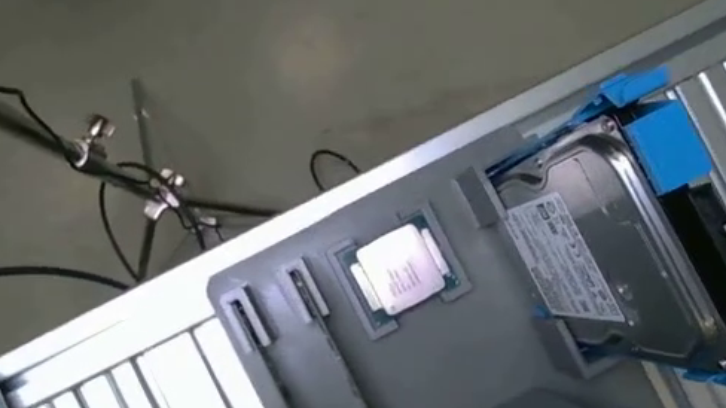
If the hand sits mid-frame, which side of it, left or right, has less room to spare because of the hard drive? right
Which side of the photo is the hard drive on, right or left? right
